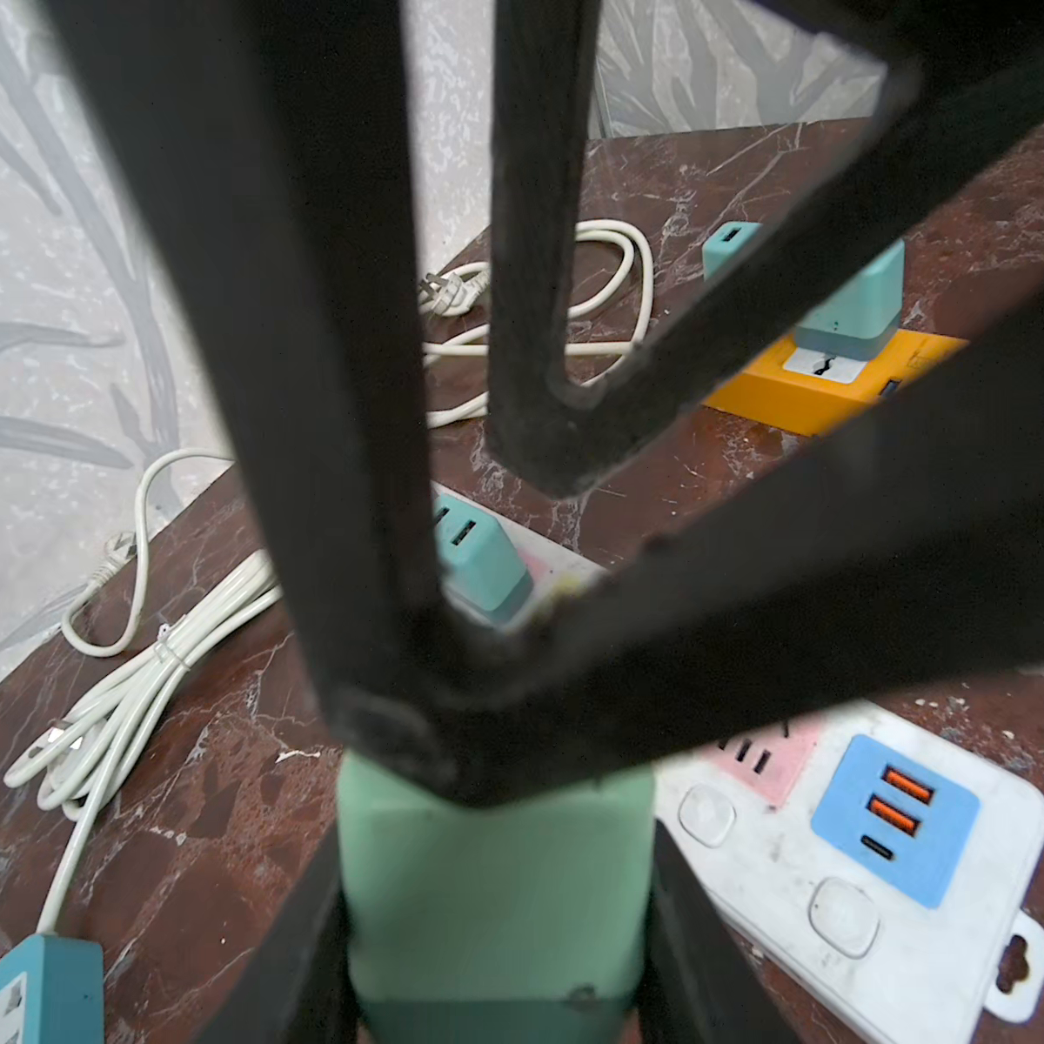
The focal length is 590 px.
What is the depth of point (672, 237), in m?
0.469
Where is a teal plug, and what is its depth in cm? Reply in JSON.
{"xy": [485, 574], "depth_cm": 24.2}
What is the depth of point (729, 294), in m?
0.069
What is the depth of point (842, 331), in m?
0.273
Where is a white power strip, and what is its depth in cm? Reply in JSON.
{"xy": [867, 882], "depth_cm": 16.6}
